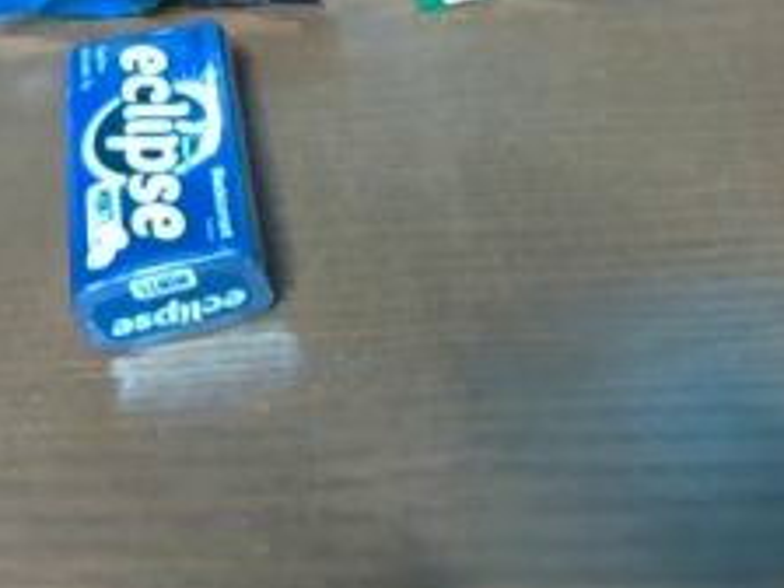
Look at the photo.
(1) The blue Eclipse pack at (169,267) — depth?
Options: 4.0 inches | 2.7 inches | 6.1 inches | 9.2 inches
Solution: 9.2 inches
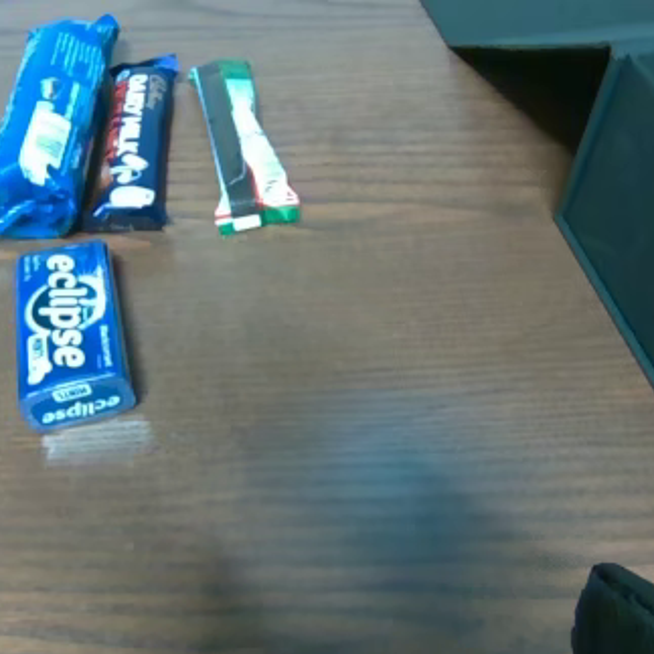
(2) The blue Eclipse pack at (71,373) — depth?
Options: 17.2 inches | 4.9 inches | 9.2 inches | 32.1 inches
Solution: 9.2 inches
